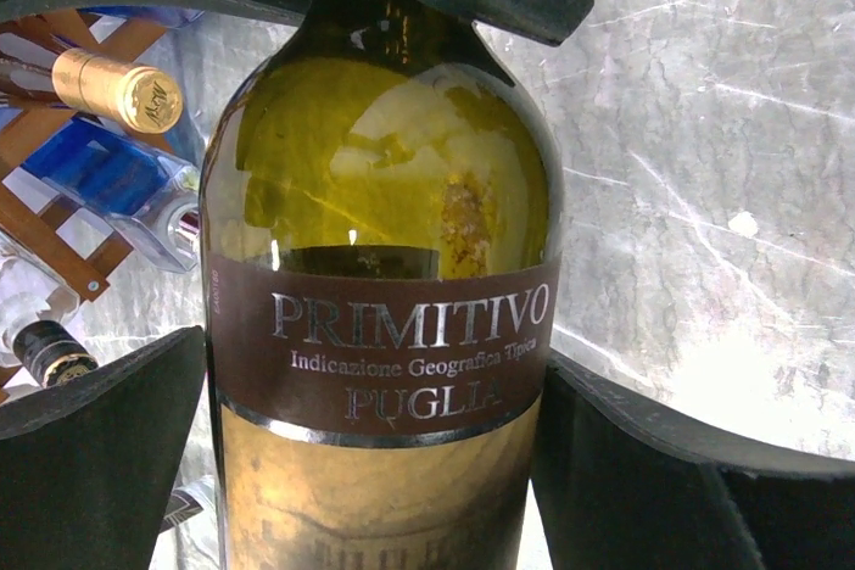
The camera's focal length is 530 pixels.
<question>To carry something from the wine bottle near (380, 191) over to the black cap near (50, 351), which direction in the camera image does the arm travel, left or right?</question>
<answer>left</answer>
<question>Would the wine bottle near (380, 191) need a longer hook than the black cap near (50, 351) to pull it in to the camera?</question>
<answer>no</answer>
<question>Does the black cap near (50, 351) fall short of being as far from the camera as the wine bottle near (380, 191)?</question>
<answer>no</answer>
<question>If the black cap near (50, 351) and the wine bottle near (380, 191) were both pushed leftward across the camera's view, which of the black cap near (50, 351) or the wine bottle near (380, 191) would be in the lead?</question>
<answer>the black cap</answer>
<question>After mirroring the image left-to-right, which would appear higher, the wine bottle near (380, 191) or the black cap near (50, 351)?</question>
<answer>the wine bottle</answer>
